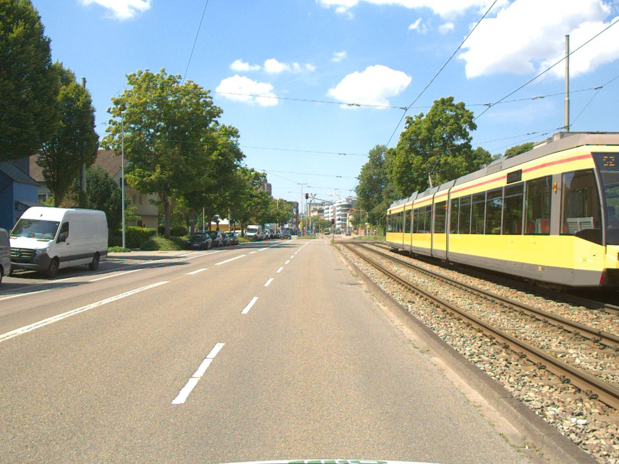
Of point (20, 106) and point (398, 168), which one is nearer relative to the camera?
point (20, 106)

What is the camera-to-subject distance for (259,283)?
18.8 m

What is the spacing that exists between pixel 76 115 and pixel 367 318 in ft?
101

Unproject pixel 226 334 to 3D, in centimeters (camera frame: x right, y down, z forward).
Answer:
(-122, 145, 924)

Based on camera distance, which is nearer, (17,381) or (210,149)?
(17,381)

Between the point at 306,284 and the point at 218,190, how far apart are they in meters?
50.5

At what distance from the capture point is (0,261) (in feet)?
66.2

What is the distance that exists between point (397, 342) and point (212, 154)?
5822 cm

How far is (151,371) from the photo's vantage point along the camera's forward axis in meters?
6.79

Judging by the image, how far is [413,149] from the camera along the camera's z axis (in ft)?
249

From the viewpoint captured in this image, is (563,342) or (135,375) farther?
(563,342)

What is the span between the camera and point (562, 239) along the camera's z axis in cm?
1318

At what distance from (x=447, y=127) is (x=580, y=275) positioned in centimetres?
6286

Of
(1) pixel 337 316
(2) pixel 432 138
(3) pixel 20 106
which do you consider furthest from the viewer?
(2) pixel 432 138

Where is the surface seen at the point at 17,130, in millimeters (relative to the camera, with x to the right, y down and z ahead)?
(-12710, -4198, 27083)

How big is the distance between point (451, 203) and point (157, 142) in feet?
130

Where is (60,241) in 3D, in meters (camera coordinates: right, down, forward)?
(-9.80, 0.36, 24.55)

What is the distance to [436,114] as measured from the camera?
7503 cm

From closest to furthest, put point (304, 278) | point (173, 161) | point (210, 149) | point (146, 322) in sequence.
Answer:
point (146, 322), point (304, 278), point (173, 161), point (210, 149)

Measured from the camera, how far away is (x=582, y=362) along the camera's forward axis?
7598 millimetres

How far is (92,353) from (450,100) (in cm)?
7253

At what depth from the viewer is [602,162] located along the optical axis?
39.3 feet

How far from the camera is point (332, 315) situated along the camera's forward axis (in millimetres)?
11592
